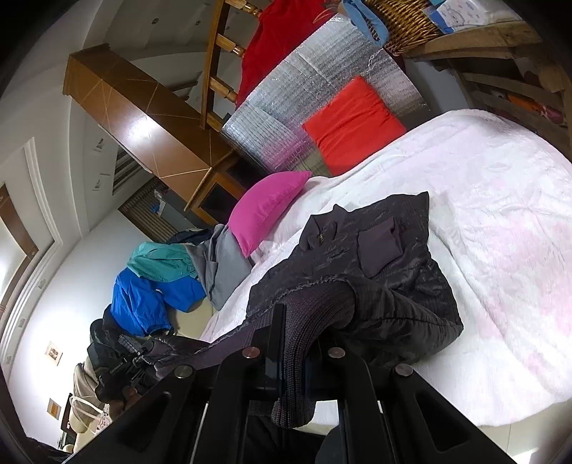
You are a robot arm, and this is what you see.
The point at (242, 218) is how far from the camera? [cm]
Close to 85.8 cm.

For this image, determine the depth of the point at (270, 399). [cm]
I'd say 6.8 cm.

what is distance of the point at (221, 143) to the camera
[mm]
It's about 1186 mm away.

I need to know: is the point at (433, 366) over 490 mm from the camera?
No

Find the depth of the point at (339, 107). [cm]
Estimated at 83.2 cm.

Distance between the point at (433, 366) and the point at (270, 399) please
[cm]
24.6 cm or so.

